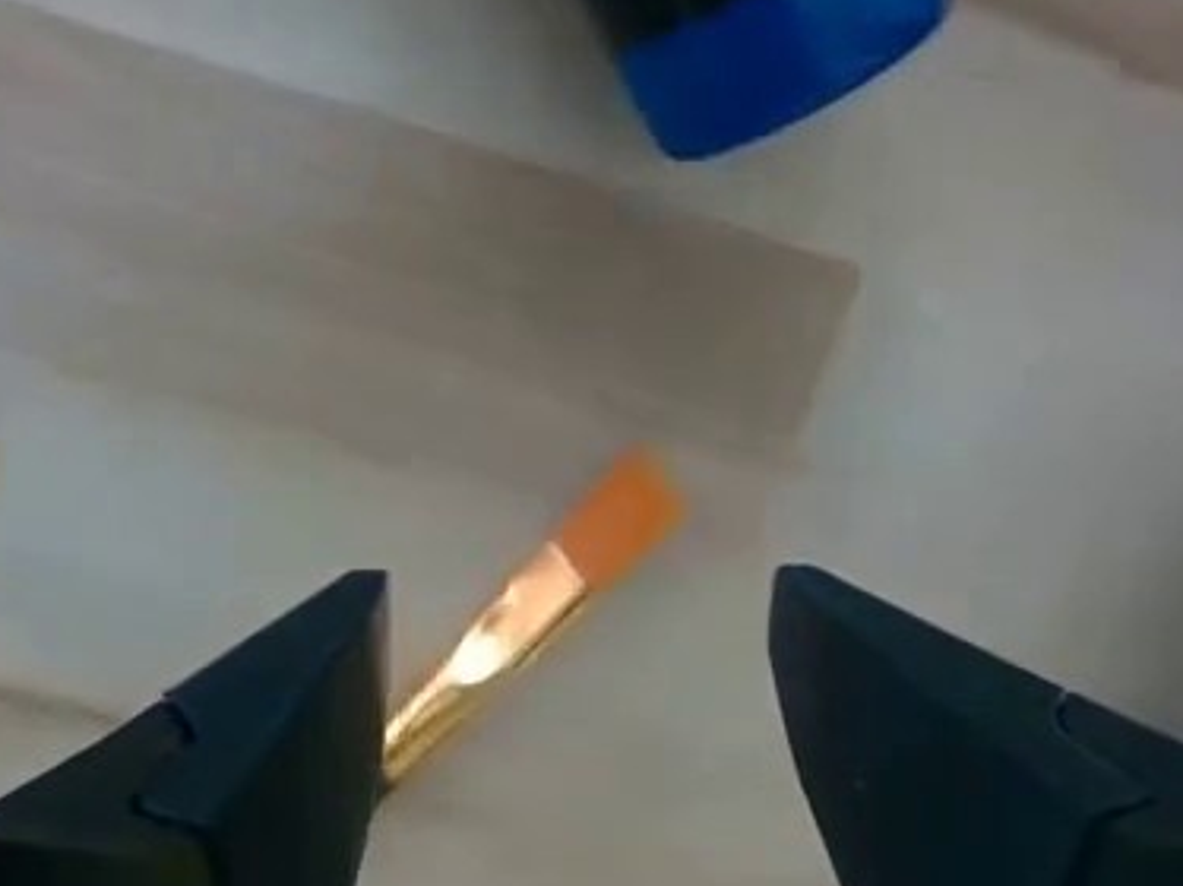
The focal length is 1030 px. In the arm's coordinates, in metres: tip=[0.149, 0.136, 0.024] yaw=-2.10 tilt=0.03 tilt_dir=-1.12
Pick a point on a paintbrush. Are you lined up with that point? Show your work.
Paintbrush: pixel (520, 618)
Going straight down, the gripper lands at: (577, 489)
Error right in the image ≈ -0.007 m
Error up in the image ≈ -0.020 m
Image right, in the arm's axes = (cos(yaw), sin(yaw)) = (cos(-2.10), sin(-2.10)) = (-0.505, -0.863)
Image up, in the arm's axes = (-sin(yaw), cos(yaw)) = (0.863, -0.505)
Move = error right × image right + error up × image up = -0.007 × (-0.505, -0.863) + (-0.020) × (0.863, -0.505) = (-0.014, 0.016) m
Target = tip + move = (0.149, 0.136) + (-0.014, 0.016) = (0.135, 0.152) m
Length of the move = √((-0.014)² + 0.016²) = 0.021 m
Lined up (within 0.02 m)? 0.021 ≥ 0.02, so no
